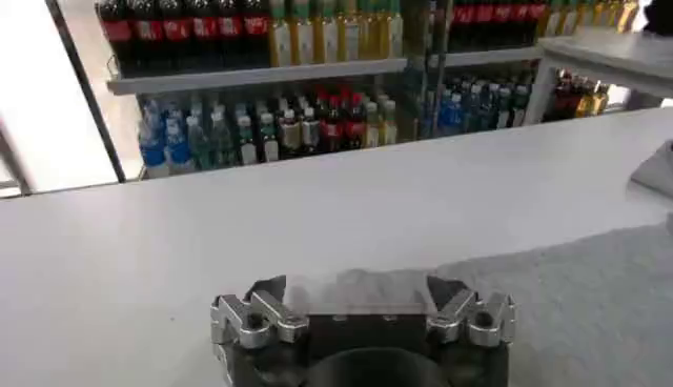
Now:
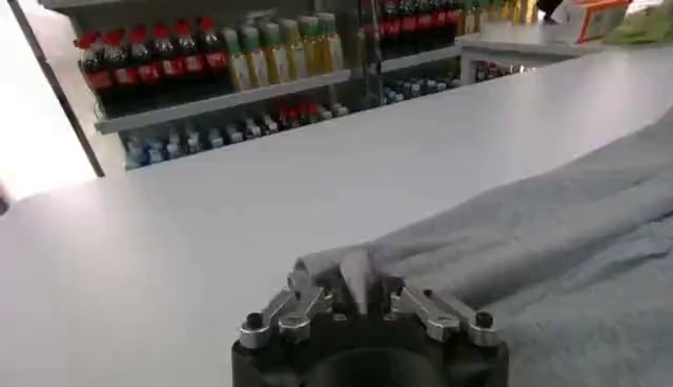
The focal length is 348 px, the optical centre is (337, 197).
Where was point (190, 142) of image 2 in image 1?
[214, 117]
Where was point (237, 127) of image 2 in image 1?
[268, 106]
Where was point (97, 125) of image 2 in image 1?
[110, 84]
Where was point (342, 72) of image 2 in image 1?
[397, 60]
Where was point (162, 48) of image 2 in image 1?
[194, 3]
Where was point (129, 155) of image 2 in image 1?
[144, 121]
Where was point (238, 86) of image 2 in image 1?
[276, 60]
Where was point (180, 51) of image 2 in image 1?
[216, 9]
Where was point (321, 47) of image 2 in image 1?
[378, 27]
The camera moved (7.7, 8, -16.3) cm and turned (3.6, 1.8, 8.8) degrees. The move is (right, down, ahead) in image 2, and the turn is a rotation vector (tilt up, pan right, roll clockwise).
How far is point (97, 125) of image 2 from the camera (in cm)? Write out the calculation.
Match in image 1: (110, 84)
Lens distortion: small
Without the rotation = (110, 84) rotated by (-3.6, -1.8, -8.8) degrees = (85, 142)
Shift in y = 142 − 125 = 17 px
Pixels from centre = 142 − 197 = -55 px
Depth = (focal length × move down − pixels from centre × move ahead) / shift = (348 × 8 − (-55) × (-16.3)) / 17 = (2784 − 896.5) / 17 = 1887.5 / 17 = 111.0 cm
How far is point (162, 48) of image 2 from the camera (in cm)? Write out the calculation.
Match in image 1: (194, 3)
Lens distortion: small
Without the rotation = (194, 3) rotated by (-3.6, -1.8, -8.8) degrees = (160, 52)
Shift in y = 52 − 48 = 4 px, too small to triangulate
Estimated depth ≈ 110.2 cm
